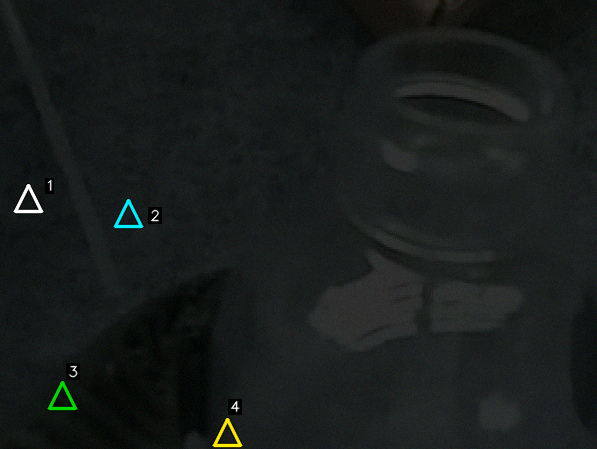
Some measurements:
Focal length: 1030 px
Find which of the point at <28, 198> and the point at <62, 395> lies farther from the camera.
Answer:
the point at <28, 198>
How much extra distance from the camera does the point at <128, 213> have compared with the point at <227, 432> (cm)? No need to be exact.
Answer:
10 centimetres
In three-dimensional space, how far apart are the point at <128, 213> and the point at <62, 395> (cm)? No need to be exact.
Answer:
11 centimetres
